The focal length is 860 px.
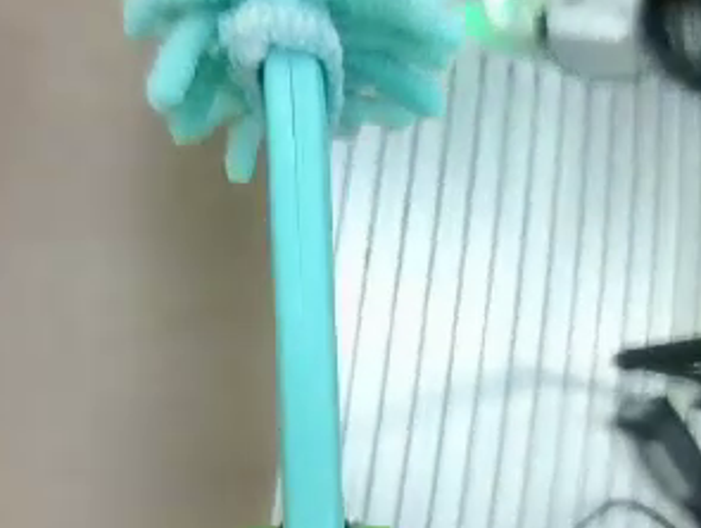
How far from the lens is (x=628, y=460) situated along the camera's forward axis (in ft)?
2.635

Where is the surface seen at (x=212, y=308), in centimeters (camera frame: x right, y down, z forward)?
(-9.3, 2.9, 58.1)

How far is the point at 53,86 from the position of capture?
577mm

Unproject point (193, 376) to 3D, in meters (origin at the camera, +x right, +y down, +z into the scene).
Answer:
(-0.105, 0.075, 0.570)

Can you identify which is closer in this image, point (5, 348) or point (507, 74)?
point (5, 348)

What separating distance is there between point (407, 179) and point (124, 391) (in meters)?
0.352

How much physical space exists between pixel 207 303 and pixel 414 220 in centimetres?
26.8

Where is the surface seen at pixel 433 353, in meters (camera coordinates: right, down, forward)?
(0.075, 0.079, 0.771)

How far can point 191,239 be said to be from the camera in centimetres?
58.6

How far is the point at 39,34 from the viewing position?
22.88 inches

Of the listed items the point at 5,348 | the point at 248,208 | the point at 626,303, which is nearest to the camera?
the point at 5,348

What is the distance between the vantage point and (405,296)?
774mm

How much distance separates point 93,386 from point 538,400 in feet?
1.384

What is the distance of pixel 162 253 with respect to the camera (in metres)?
0.579

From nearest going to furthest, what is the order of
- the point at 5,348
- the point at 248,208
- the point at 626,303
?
the point at 5,348 < the point at 248,208 < the point at 626,303

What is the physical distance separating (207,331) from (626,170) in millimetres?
493

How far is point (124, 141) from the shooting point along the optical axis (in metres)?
0.585

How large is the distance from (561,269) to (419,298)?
15.0cm

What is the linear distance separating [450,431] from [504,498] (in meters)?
0.082

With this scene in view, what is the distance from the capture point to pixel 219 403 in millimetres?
572

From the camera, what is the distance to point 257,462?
572mm
